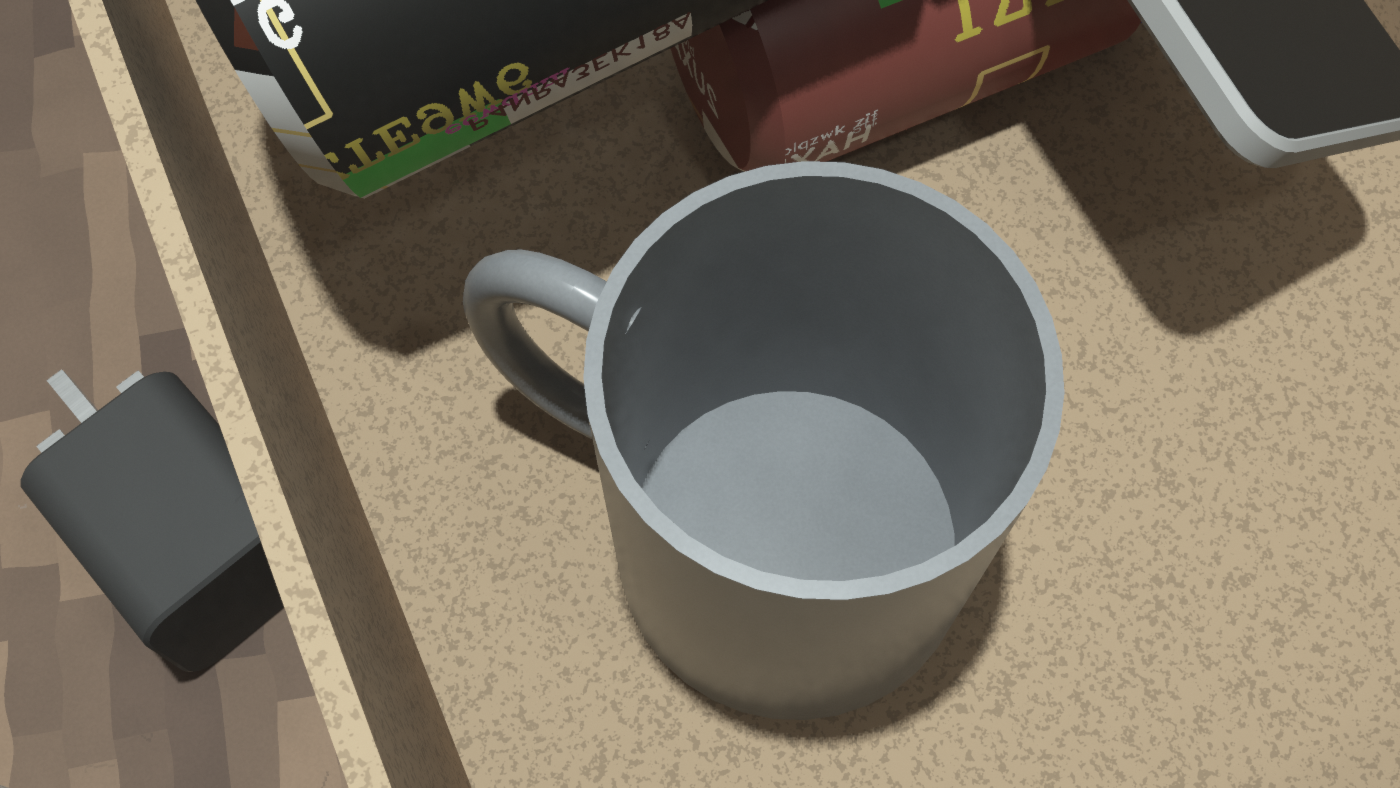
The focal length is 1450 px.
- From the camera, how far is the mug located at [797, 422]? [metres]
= 0.341
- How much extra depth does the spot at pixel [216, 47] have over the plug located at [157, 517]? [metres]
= 0.089
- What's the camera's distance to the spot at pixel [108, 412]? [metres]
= 0.310
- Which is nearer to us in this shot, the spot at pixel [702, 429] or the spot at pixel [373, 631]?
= spot at pixel [373, 631]
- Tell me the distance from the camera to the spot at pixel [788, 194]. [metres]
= 0.261
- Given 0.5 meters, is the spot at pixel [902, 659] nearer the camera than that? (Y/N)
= Y
